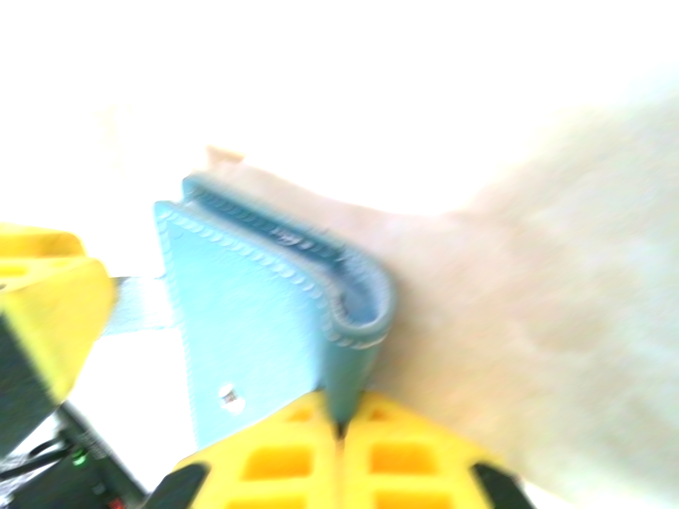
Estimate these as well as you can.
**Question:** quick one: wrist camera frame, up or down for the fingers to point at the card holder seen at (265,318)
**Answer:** up

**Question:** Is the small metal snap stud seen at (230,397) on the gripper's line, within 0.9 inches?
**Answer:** no

